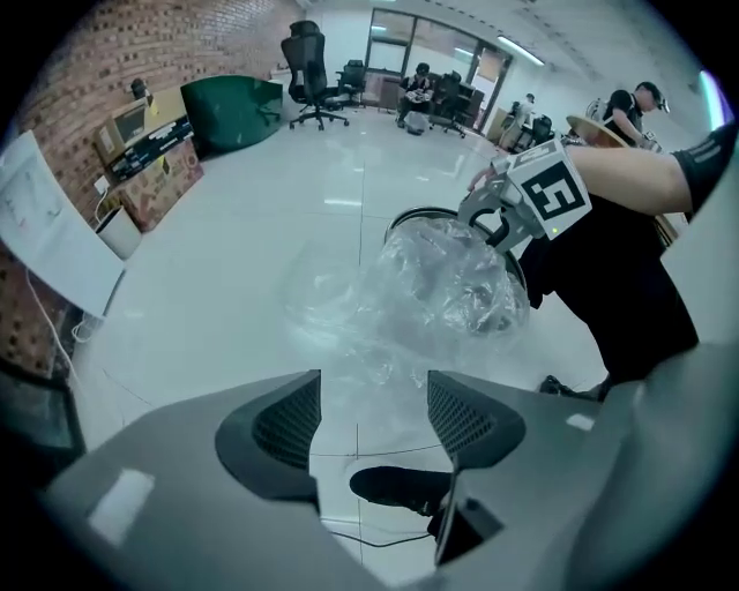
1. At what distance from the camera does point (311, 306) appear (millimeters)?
The camera is 477 mm from point (311, 306).
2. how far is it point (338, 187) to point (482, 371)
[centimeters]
It comes to 98.5 cm.
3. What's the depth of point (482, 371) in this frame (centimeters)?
Roughly 44.6 cm from the viewpoint.
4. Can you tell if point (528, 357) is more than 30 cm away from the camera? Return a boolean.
True
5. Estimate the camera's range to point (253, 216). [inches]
That's 25.0 in.
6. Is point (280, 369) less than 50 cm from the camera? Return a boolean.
True
